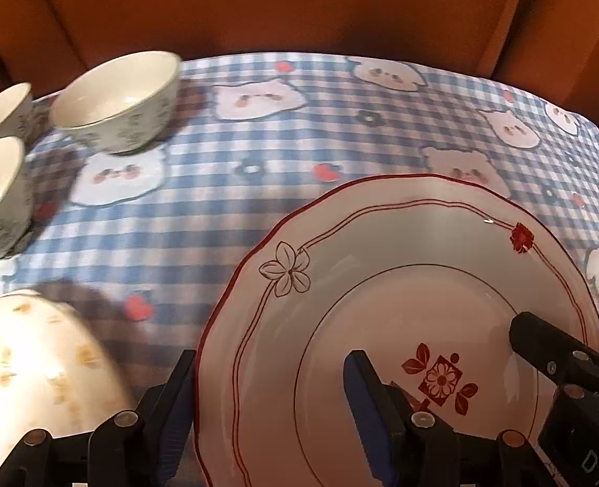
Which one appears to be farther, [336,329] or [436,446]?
[336,329]

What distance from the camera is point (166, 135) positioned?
291mm

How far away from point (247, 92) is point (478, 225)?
0.29m

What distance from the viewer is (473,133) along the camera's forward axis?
33.3cm

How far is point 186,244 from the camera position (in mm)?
227

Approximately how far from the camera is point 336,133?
30.2cm

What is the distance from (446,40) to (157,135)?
1.296 feet

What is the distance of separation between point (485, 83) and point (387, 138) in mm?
249

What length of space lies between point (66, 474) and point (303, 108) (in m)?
0.34

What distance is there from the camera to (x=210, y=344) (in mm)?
105

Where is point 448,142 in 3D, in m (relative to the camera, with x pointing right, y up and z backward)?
(0.162, 0.112, -0.315)

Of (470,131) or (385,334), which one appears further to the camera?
(470,131)

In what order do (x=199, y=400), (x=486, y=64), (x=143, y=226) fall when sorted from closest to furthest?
(x=199, y=400), (x=143, y=226), (x=486, y=64)

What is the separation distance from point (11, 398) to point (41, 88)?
0.45 meters

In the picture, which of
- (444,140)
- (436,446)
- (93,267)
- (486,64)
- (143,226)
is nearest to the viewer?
(436,446)

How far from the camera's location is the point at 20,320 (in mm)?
140

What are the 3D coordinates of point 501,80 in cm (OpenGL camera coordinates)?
(33.4, 27.1, -40.7)

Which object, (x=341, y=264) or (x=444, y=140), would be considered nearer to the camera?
(x=341, y=264)

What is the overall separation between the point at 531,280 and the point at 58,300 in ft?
0.99

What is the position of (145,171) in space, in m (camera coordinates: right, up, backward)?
(-0.137, 0.068, -0.264)

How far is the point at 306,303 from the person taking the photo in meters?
0.13

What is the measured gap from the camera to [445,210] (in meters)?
0.14

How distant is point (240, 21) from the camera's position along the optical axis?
1.106ft
